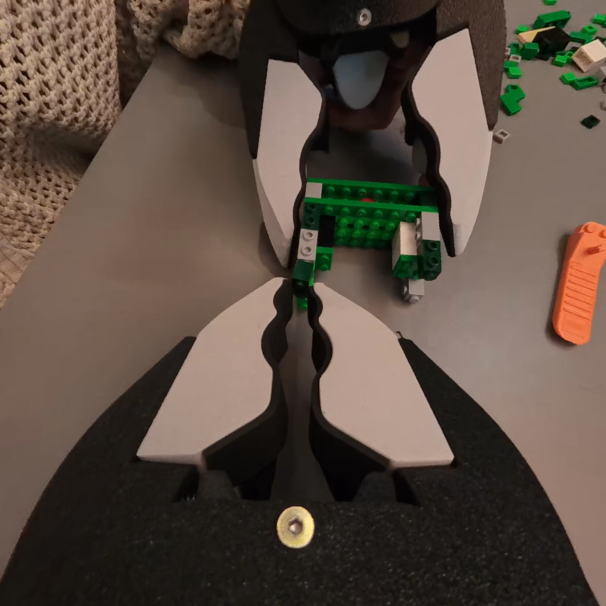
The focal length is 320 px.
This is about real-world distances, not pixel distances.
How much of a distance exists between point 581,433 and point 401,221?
12.6cm

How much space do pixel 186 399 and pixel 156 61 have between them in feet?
0.974

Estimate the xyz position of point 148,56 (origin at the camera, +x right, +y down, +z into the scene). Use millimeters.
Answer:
(-131, -208, 270)

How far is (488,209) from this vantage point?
19.4cm

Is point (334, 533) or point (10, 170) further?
point (10, 170)

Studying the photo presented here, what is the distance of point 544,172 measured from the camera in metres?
0.205

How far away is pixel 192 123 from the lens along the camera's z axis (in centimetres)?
22.5

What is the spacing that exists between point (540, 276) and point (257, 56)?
0.593 ft

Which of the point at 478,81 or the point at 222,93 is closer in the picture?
the point at 478,81

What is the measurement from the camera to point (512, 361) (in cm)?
15.6

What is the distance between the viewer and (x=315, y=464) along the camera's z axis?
13.7cm

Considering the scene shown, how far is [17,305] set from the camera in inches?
6.62

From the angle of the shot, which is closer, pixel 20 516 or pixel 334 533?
pixel 334 533

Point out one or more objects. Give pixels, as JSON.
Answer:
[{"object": "small green brick", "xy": [301, 285]}]

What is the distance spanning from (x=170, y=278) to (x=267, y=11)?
0.429 ft

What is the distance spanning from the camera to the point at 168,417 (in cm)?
7.0

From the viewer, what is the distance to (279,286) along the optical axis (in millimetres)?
120

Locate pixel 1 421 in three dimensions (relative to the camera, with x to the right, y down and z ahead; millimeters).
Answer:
(-140, 55, 144)
